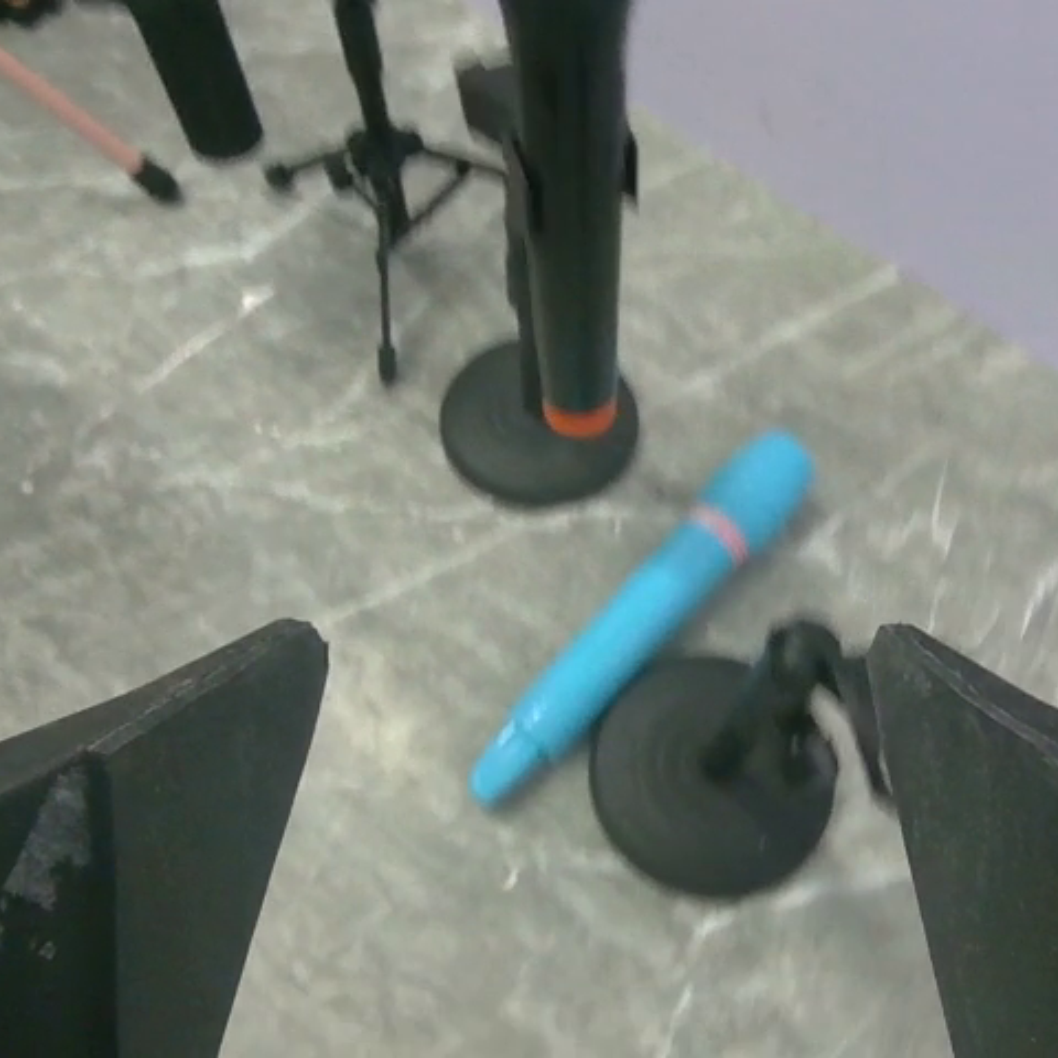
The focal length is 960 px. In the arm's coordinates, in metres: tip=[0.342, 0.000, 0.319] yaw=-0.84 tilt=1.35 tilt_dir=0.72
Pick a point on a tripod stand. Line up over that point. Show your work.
Tripod stand: pixel (364, 166)
Where the gripper would land: (575, 893)
Offset right in the image: about -0.124 m
Offset up in the image: about 0.359 m
Image right, in the arm's axes = (cos(yaw), sin(yaw)) = (cos(-0.84), sin(-0.84)) = (0.667, -0.745)
Image up, in the arm's axes = (-sin(yaw), cos(yaw)) = (0.745, 0.667)
Move = offset right * image right + offset up * image up = -0.124 * (0.667, -0.745) + 0.359 * (0.745, 0.667) = (0.185, 0.332) m
New position = tip + move = (0.342, 0.000) + (0.185, 0.332) = (0.527, 0.332) m
Distance to move = sqrt(0.185^2 + 0.332^2) = 0.380 m
Lined up already (within 0.02 m)? 0.380 >= 0.02, so no
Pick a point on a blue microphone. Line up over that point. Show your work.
Blue microphone: pixel (748, 505)
Where the gripper would land: (575, 893)
Offset right in the image: about 0.082 m
Offset up in the image: about 0.178 m
Image right, in the arm's axes = (cos(yaw), sin(yaw)) = (cos(-0.84), sin(-0.84)) = (0.667, -0.745)
Image up, in the arm's axes = (-sin(yaw), cos(yaw)) = (0.745, 0.667)
Move = offset right * image right + offset up * image up = 0.082 * (0.667, -0.745) + 0.178 * (0.745, 0.667) = (0.187, 0.058) m
New position = tip + move = (0.342, 0.000) + (0.187, 0.058) = (0.529, 0.058) m
Distance to move = sqrt(0.187^2 + 0.058^2) = 0.196 m
Lined up already (within 0.02 m)? 0.196 >= 0.02, so no
